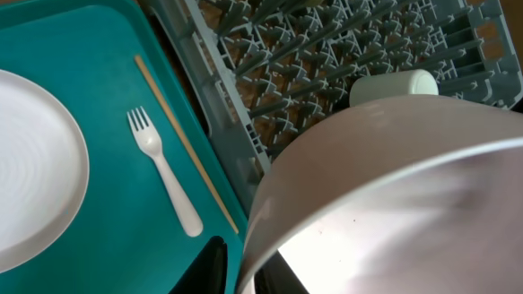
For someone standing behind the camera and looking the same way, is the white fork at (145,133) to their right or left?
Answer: left
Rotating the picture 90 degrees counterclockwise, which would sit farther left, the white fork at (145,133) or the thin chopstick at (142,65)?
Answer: the thin chopstick
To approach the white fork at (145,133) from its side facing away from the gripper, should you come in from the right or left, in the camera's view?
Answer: left
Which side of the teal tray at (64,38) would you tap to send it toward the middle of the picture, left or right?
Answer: left
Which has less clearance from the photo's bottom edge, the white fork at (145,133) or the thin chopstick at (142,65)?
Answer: the white fork
